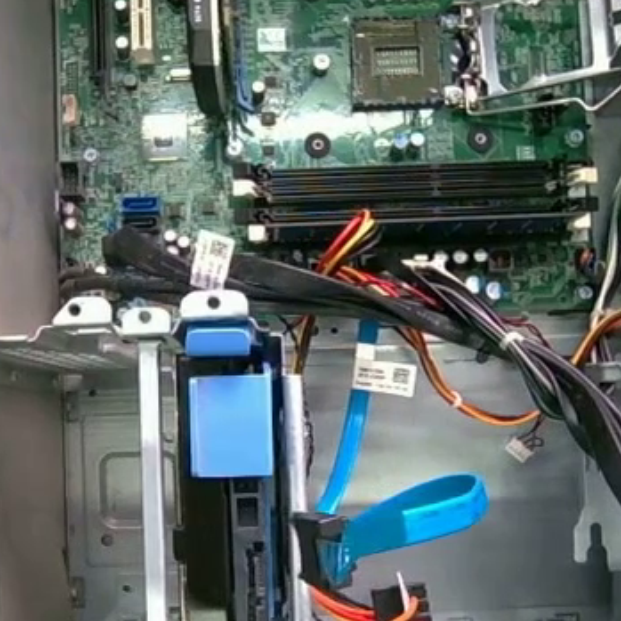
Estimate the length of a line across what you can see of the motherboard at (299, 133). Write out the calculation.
Real size ≈ 24.3 cm
Opposite edges: (59, 133), (588, 133)
Size in the image = 588 - 59 = 529 px
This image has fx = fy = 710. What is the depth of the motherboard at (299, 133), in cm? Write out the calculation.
Depth = focal length × real size / size in the image = 710 × 24.3 / 529 = 32.6 cm
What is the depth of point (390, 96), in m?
0.323
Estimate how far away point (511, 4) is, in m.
0.322
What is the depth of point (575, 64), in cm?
31.5
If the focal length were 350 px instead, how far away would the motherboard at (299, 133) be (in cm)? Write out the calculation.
Depth = focal length × real size / size in the image = 350 × 24.3 / 529 = 16.1 cm
